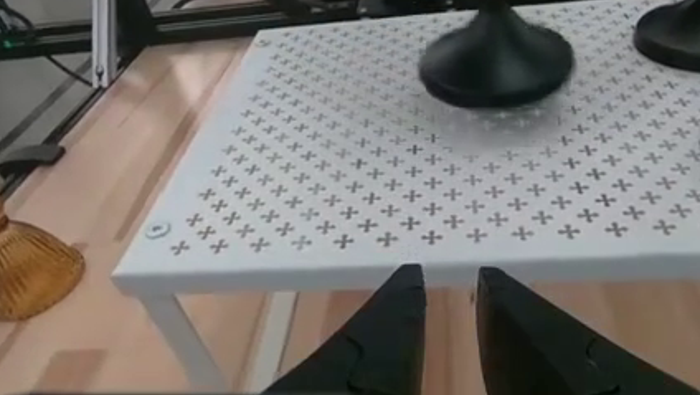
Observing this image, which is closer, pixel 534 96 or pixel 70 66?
pixel 534 96

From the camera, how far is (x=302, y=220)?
0.21 metres

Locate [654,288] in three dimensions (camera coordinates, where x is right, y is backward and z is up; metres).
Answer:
(0.184, -0.308, -0.055)

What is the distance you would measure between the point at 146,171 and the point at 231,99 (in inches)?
9.58

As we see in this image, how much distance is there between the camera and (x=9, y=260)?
382mm

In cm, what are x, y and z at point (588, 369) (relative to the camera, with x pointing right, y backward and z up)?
(2.9, -6.2, -2.1)

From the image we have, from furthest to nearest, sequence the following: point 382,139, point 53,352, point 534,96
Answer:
point 53,352
point 382,139
point 534,96

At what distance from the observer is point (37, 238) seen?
39.5 centimetres

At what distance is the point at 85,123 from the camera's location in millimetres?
597

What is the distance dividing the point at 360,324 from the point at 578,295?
27.7 centimetres

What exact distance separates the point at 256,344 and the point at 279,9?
1.583 feet

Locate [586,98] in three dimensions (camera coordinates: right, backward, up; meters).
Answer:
(0.110, -0.240, 0.046)

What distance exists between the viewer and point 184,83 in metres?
0.63

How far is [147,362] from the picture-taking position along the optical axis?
0.34 metres

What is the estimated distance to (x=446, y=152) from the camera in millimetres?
227

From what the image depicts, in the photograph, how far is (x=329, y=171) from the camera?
0.757 ft

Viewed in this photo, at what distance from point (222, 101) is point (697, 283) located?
0.30m

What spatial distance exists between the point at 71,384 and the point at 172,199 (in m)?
0.18

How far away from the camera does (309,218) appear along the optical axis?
0.692 feet

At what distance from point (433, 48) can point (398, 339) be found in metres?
0.20

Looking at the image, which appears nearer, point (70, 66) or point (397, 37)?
point (397, 37)

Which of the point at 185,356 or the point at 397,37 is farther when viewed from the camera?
the point at 397,37

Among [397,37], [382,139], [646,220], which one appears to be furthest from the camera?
[397,37]
